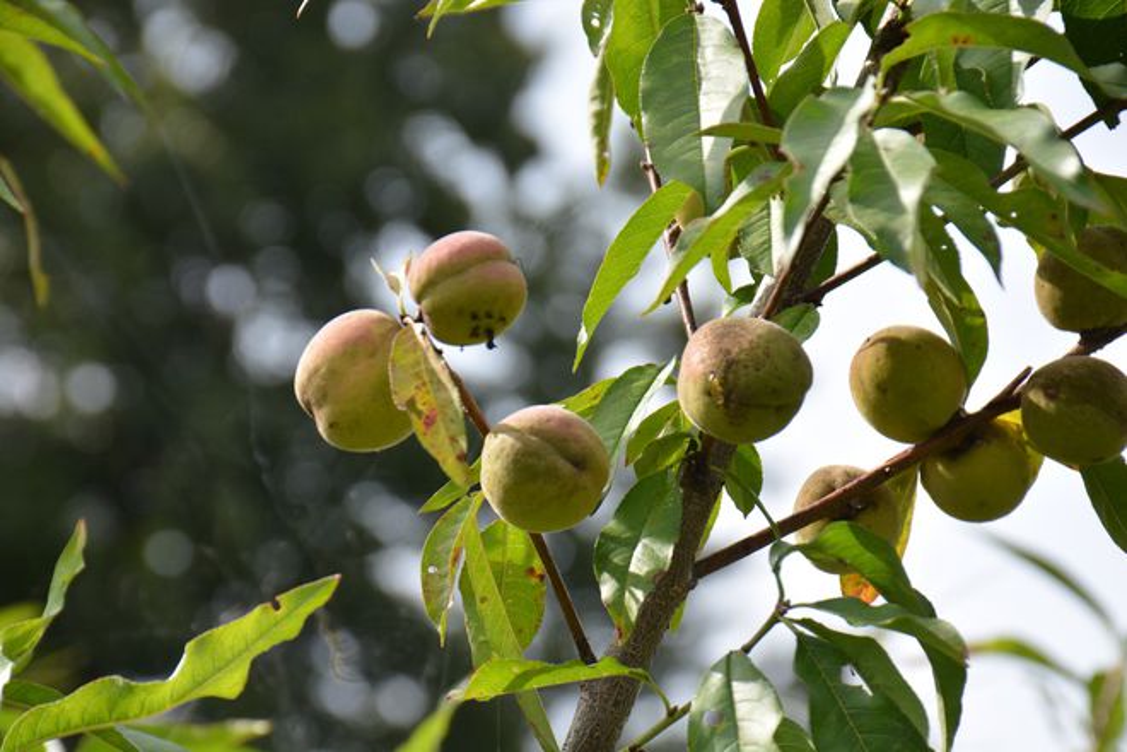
Teleop here, how wide is the sunlit leaf at pixel column 692, row 103 so I can set the jaws? Reply in plain English. To grasp the sunlit leaf at pixel column 692, row 103, the gripper must open about 3.7 cm.
I'd like to know the width of the thick woody branch at pixel column 892, row 467. Reply in plain English. The width across the thick woody branch at pixel column 892, row 467 works out to 0.6 cm.
Is the yellowing leaf at pixel column 429, row 402's width bigger than 3 cm? (yes/no) no
Determine the distance from the unripe green peach at pixel column 352, row 381 to the green leaf at pixel column 996, row 38. Reply in plain English. The actual distance between the unripe green peach at pixel column 352, row 381 and the green leaf at pixel column 996, row 38 is close to 26.9 cm.
What distance separates the sunlit leaf at pixel column 692, row 103 from the camera? Reply in plain English. From the lens, the sunlit leaf at pixel column 692, row 103 is about 80.6 cm away.
